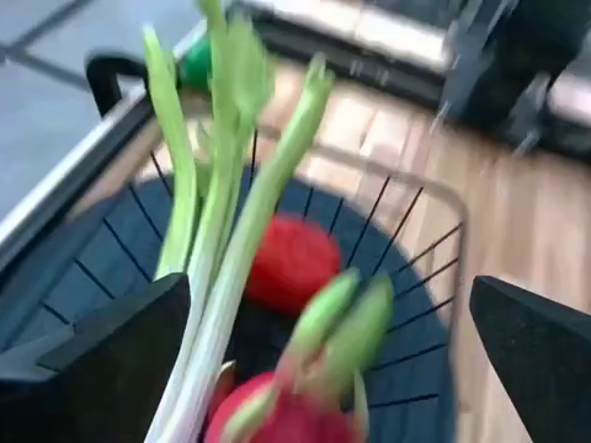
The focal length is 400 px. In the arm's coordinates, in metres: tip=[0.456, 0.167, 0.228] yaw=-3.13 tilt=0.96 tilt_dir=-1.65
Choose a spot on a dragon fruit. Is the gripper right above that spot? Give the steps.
Dragon fruit: at (289, 400)
Where the gripper would land: (292, 400)
Offset right in the picture ≈ -0.002 m
Offset up in the picture ≈ 0.000 m
Picture right, in the arm's axes = (cos(yaw), sin(yaw)) = (cos(-3.13), sin(-3.13)) = (-1.000, -0.012)
Picture up, in the arm's axes = (-sin(yaw), cos(yaw)) = (0.012, -1.000)
Move = offset right * picture right + offset up * picture up = -0.002 * (-1.000, -0.012) + 0.000 * (0.012, -1.000) = (0.002, 0.000) m
Target = tip + move = (0.456, 0.167) + (0.002, 0.000) = (0.458, 0.167) m
Length of the move = sqrt(0.002^2 + 0.000^2) = 0.002 m
Lined up (within 0.02 m)? 0.002 < 0.02, so yes
